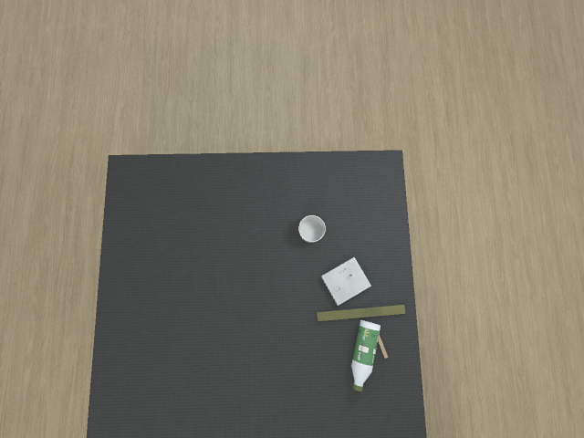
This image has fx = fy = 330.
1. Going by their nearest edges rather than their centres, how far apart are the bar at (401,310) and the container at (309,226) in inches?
8.8 inches
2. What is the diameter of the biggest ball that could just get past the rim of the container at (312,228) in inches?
3.2 inches
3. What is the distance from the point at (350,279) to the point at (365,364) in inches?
9.9 inches
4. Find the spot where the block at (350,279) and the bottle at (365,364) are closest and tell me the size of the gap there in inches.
2.9 inches
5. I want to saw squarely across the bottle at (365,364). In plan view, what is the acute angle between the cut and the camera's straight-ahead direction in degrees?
76°
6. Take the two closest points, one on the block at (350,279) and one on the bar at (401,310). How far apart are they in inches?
0.7 inches
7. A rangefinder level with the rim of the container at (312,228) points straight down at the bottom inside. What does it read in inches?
2.0 inches
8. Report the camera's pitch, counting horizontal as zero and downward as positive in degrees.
80°
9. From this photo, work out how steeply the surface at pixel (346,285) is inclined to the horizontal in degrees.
0°
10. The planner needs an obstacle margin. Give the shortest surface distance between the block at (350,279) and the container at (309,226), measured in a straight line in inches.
4.1 inches
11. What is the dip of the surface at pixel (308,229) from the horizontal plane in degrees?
0°
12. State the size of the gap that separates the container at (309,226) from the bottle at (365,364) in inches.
11.0 inches
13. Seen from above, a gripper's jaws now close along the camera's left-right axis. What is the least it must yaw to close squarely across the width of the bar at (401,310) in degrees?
82°
